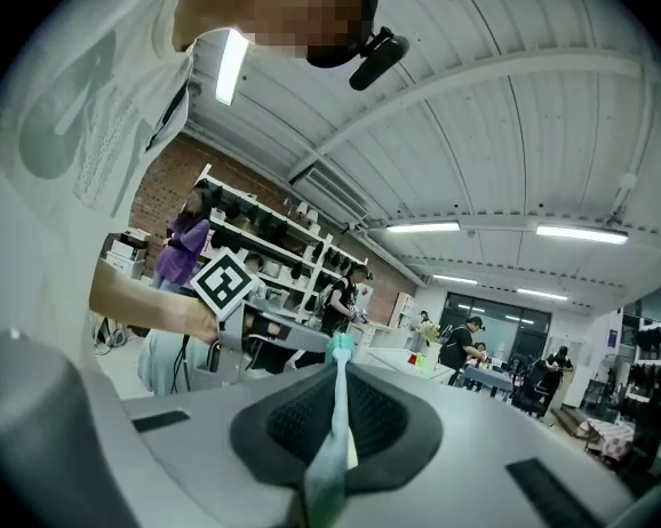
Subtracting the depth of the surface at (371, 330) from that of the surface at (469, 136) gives -2.70 m.
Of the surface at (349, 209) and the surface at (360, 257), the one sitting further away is the surface at (360, 257).
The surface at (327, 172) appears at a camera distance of 2.63 m.
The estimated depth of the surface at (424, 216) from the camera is 2.85 m.
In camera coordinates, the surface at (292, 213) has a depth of 2.79 m.
